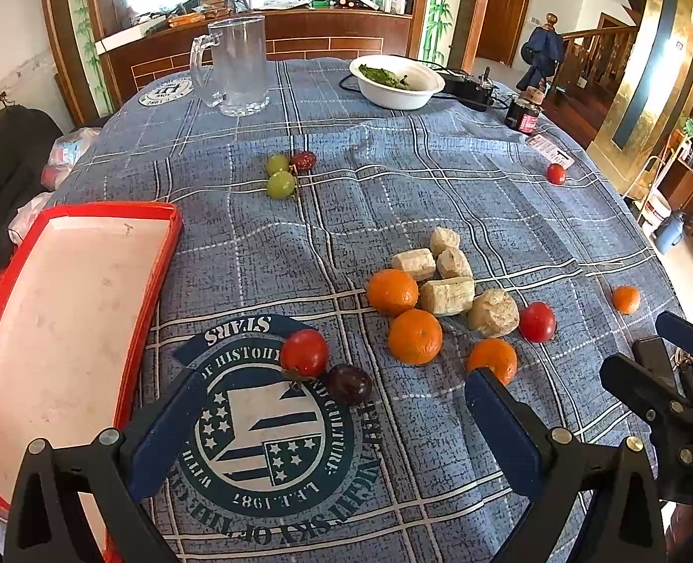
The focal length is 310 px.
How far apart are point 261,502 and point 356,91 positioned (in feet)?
1.812

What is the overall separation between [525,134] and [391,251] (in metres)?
0.414

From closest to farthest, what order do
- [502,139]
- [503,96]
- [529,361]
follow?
1. [529,361]
2. [502,139]
3. [503,96]

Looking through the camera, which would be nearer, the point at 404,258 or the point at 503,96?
the point at 404,258

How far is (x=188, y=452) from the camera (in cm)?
15.4

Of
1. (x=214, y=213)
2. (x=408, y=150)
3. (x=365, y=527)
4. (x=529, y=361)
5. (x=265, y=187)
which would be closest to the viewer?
(x=365, y=527)

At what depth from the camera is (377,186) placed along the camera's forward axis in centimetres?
29.7

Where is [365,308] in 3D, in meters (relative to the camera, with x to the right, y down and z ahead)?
(0.014, 0.020, 0.224)

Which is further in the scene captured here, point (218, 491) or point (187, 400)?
point (218, 491)

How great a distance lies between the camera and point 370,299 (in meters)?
0.211

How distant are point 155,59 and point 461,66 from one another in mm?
1231

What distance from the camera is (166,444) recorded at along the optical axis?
70 mm

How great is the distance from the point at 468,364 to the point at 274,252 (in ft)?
0.558

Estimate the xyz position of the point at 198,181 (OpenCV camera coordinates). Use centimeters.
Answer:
(-16.0, -11.0, 29.5)

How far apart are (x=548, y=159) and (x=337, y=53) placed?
2.850ft

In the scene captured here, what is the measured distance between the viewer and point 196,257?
239mm

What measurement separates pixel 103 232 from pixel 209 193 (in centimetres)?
12.5

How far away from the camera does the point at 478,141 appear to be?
0.365 m

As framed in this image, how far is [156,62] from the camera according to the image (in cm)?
76.2

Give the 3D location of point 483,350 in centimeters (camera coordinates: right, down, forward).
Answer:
(9.1, 4.6, 18.7)

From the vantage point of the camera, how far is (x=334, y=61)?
20.65 inches

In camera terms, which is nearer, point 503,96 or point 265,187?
point 265,187

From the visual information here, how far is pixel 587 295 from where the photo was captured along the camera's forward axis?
23.9 centimetres
